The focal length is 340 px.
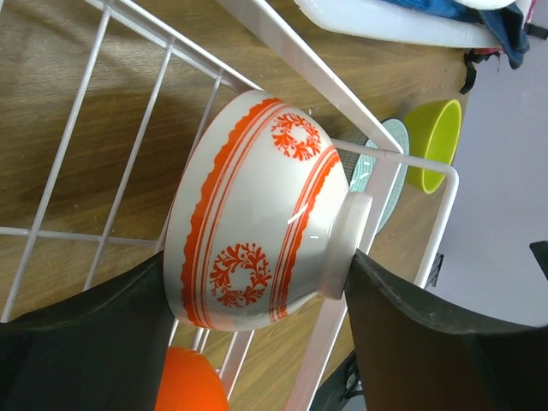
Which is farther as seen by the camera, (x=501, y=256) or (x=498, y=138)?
(x=501, y=256)

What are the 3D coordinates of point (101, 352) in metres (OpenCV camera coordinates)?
(-0.040, 0.033, 0.076)

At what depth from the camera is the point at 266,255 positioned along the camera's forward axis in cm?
10.6

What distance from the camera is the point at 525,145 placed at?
621mm

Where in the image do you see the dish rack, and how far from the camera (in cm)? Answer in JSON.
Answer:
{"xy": [287, 56], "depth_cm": 10.7}

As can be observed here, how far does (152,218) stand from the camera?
0.203 metres

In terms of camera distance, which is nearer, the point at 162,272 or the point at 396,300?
the point at 396,300

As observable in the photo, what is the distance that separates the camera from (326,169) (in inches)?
4.65

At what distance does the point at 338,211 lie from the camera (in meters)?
0.119

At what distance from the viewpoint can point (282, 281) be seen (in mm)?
111

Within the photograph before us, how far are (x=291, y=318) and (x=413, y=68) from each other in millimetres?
334

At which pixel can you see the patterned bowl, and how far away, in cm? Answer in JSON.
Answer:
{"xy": [257, 171], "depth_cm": 10.5}

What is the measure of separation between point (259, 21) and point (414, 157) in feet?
0.368

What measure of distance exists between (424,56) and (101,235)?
1.387 feet

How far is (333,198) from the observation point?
11.9cm

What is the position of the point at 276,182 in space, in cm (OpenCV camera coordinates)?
(0.0, -0.8, 10.6)

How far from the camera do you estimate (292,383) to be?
0.425 metres

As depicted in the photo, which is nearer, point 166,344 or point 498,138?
point 166,344

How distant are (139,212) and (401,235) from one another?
47.0cm
